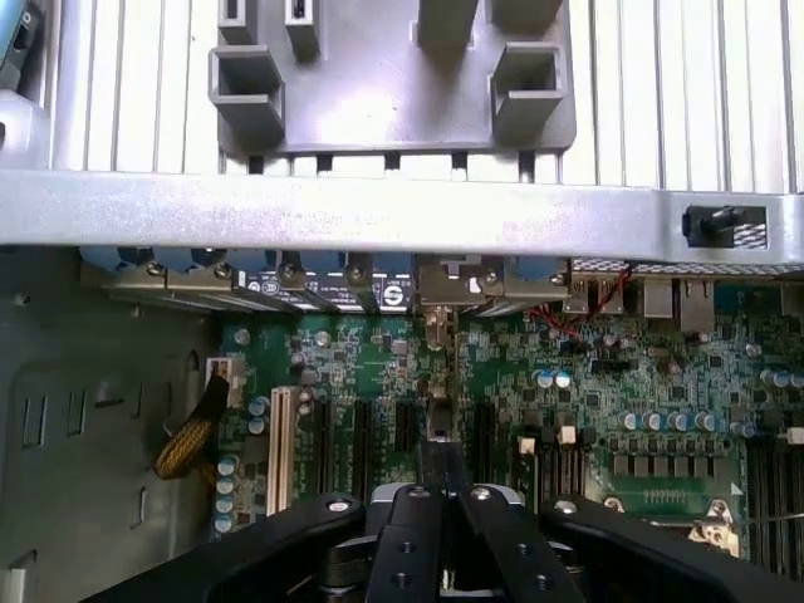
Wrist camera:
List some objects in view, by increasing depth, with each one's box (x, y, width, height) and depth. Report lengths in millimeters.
- blue plastic object: [79, 246, 74, 25], 137 mm
- blue plastic object: [300, 251, 43, 23], 137 mm
- blue plastic object: [153, 247, 73, 26], 137 mm
- blue plastic object: [225, 249, 51, 24], 138 mm
- blue plastic object: [372, 253, 41, 25], 140 mm
- blue plastic object: [515, 256, 47, 25], 141 mm
- red wire: [528, 264, 105, 75], 245 mm
- green circuit board: [220, 286, 584, 243], 257 mm
- gray plastic bracket: [209, 45, 76, 103], 264 mm
- gray plastic bracket: [285, 0, 35, 62], 265 mm
- gray plastic bracket: [490, 43, 77, 103], 269 mm

